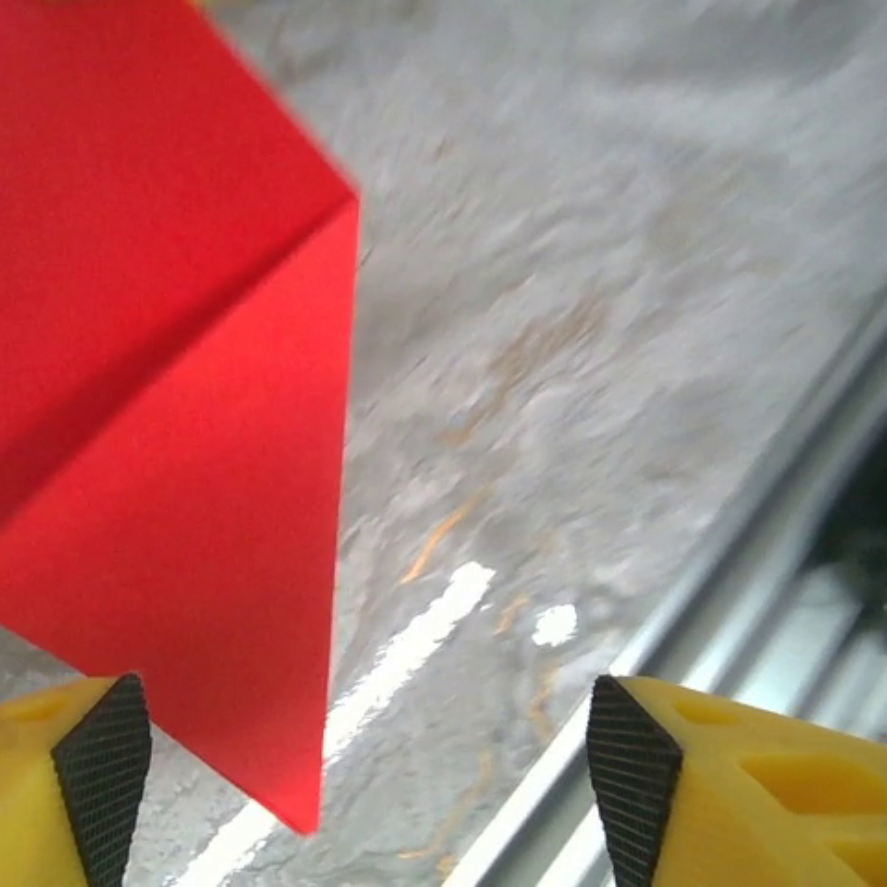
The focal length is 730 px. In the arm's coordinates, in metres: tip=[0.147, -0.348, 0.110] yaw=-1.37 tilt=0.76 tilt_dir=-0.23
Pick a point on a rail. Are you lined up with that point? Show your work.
Rail: pixel (793, 536)
Going straight down, the gripper lands at: (229, 668)
Offset right in the picture ≈ 0.192 m
Offset up in the picture ≈ 0.040 m
Picture right, in the arm's axes = (cos(yaw), sin(yaw)) = (cos(-1.37), sin(-1.37)) = (0.199, -0.980)
Picture up, in the arm's axes = (-sin(yaw), cos(yaw)) = (0.980, 0.199)
Move = offset right × picture right + offset up × picture up = 0.192 × (0.199, -0.980) + 0.040 × (0.980, 0.199) = (0.077, -0.180) m
Goal = tip + move = (0.147, -0.348) + (0.077, -0.180) = (0.224, -0.528) m
Distance to move = √(0.077² + (-0.180)²) = 0.196 m
Lined up (within 0.02 m)? 0.196 ≥ 0.02, so no
